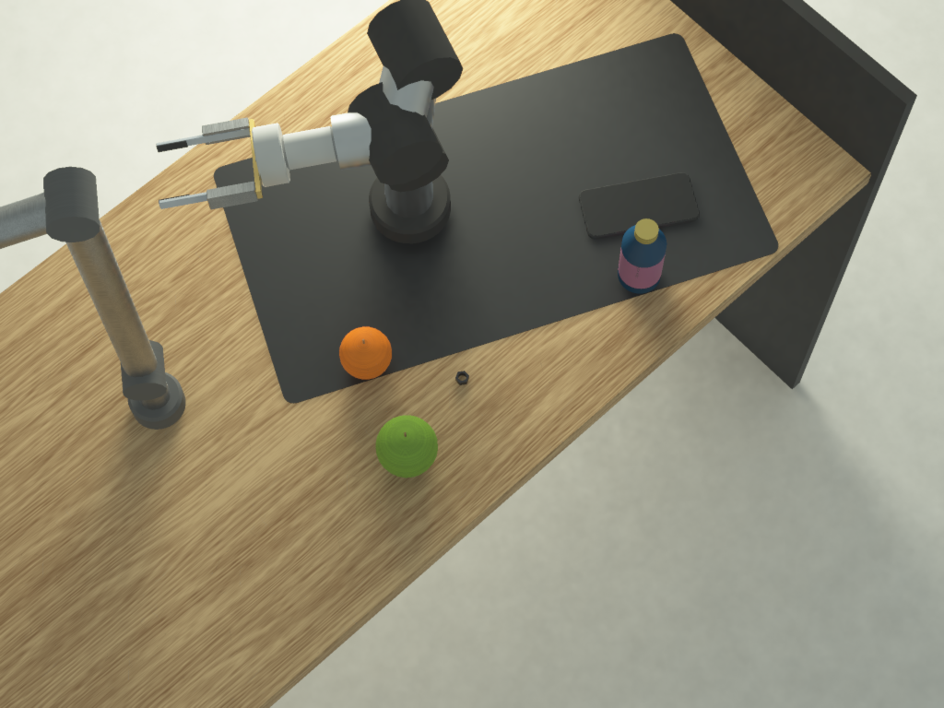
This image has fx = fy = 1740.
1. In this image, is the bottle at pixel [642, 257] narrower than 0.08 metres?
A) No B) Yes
B
